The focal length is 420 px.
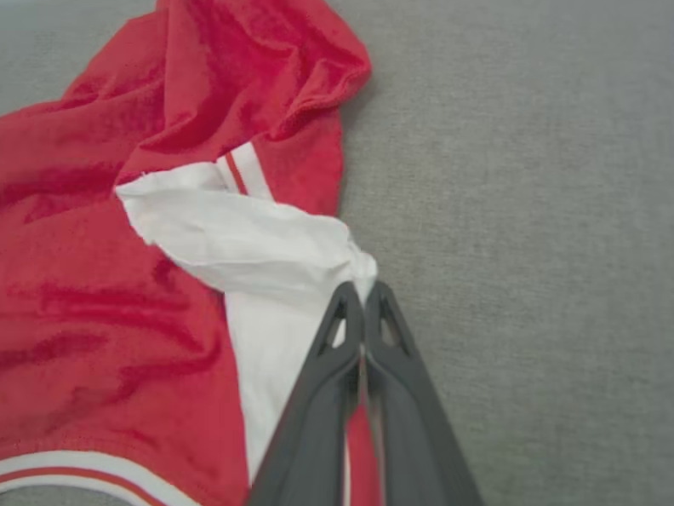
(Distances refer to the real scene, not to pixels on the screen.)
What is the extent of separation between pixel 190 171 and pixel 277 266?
0.210 ft

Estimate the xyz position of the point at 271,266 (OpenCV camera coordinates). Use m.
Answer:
(-0.022, 0.004, 0.141)

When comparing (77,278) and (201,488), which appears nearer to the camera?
(201,488)

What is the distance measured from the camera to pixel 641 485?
13.5 cm

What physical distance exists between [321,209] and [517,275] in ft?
0.307

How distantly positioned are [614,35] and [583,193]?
136 mm

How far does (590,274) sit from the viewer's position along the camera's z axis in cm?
17.3

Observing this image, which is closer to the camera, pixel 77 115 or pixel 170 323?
pixel 170 323

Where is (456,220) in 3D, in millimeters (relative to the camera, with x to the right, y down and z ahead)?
(56, -16, 193)

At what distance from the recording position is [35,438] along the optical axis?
0.178 meters

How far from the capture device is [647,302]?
0.164 m

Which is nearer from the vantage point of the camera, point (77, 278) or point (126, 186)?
point (126, 186)

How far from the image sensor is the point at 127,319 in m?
0.186

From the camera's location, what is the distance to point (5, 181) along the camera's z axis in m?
0.220

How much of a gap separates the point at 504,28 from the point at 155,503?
323 mm

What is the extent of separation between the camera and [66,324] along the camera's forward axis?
184mm

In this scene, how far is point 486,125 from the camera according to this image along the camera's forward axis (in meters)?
0.221

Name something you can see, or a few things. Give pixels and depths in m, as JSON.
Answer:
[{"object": "garment", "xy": [72, 307], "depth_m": 0.188}]
